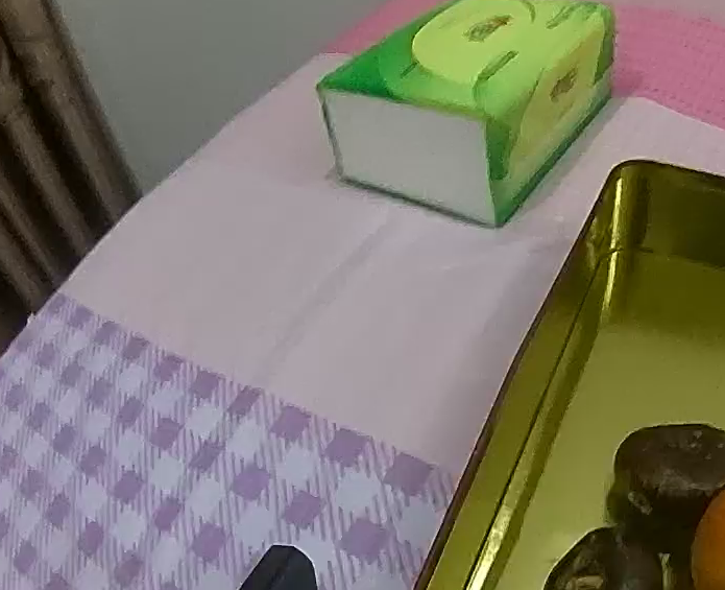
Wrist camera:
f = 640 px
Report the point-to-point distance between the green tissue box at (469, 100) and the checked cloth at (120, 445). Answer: ~0.202 m
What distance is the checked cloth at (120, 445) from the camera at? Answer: 0.254 m, roughly.
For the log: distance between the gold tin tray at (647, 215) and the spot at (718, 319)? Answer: Somewhere around 0.051 m.
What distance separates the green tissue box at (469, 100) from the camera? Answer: Maybe 0.255 m.
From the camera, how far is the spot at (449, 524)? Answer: Its depth is about 0.147 m.
